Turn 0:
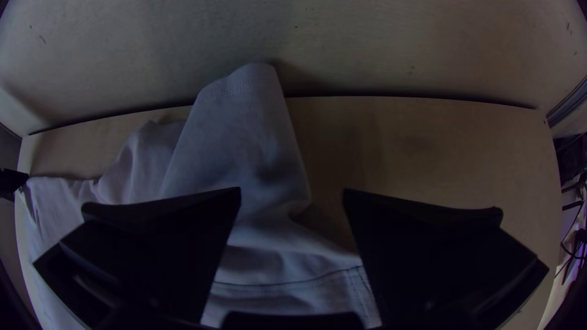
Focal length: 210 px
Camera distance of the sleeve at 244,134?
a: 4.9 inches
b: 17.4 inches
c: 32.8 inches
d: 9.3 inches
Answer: a
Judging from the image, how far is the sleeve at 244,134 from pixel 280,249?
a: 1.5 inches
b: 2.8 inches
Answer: b
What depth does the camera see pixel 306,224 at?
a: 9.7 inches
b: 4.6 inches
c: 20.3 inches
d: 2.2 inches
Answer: b
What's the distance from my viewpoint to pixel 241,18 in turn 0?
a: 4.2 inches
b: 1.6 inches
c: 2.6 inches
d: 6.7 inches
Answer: a
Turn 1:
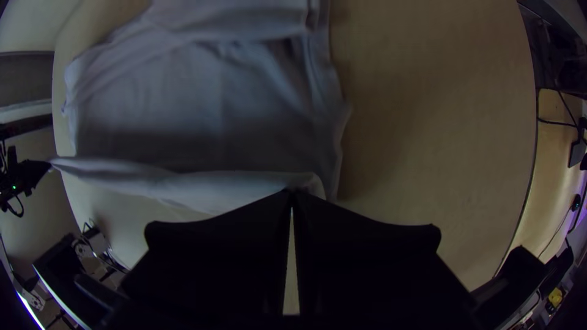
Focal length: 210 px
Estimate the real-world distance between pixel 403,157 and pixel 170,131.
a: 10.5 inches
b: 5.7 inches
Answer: a
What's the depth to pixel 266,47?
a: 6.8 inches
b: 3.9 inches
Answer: a
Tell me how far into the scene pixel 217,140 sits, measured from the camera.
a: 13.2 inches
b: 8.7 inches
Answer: b
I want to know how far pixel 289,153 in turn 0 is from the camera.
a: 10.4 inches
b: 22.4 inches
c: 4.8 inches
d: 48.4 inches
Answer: c
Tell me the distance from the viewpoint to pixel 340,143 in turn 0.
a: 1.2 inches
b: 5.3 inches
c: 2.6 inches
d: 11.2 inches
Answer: b
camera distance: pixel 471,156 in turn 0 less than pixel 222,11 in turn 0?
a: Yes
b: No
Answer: b
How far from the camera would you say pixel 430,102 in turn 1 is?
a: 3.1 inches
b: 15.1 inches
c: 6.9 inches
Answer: c
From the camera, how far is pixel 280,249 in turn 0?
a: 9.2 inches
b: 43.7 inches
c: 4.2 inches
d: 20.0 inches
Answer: c
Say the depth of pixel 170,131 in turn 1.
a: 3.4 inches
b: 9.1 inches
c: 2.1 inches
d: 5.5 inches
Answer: b
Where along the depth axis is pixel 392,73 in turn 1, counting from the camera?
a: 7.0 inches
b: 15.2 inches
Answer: a
